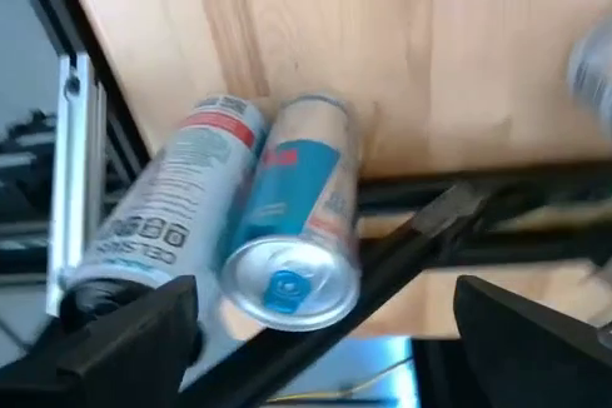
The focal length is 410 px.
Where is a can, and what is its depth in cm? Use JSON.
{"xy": [289, 273], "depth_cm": 15.5}
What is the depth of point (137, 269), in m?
0.140
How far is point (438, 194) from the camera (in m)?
0.258
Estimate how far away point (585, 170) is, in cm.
24.2
